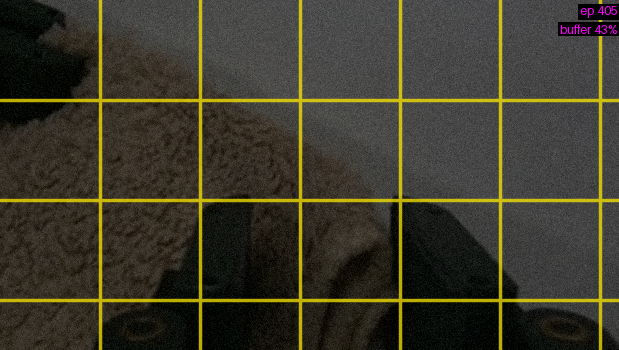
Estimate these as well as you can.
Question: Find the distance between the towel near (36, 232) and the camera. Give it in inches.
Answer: 4 inches

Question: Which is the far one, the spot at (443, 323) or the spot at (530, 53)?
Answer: The spot at (530, 53)

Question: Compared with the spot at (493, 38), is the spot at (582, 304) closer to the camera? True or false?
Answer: True

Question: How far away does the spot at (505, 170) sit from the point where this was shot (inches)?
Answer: 5 inches

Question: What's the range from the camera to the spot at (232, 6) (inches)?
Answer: 6 inches

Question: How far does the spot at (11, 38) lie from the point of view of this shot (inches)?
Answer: 5 inches

